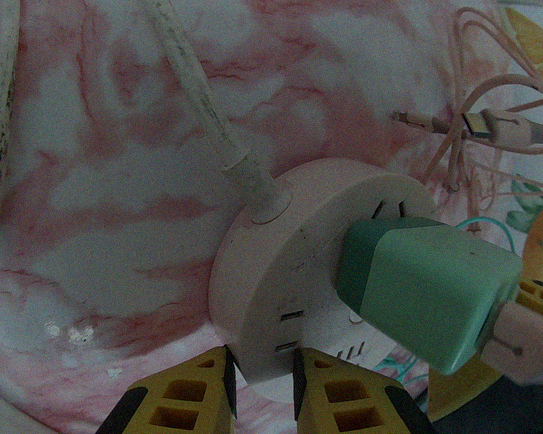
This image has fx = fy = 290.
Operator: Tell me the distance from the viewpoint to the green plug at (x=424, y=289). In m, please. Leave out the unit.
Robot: 0.058
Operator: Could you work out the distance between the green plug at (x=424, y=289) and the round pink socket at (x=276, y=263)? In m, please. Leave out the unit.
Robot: 0.038
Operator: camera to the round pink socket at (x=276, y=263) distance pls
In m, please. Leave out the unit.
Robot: 0.073
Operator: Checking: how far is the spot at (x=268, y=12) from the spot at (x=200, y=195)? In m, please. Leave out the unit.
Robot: 0.069
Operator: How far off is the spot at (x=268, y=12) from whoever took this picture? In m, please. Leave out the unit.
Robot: 0.080
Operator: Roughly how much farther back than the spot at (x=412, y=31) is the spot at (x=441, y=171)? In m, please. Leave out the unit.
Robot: 0.045
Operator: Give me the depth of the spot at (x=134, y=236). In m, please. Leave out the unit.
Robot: 0.081
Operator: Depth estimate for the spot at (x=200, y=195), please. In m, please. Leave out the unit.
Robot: 0.088
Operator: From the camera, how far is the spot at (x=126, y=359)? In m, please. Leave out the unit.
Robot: 0.088
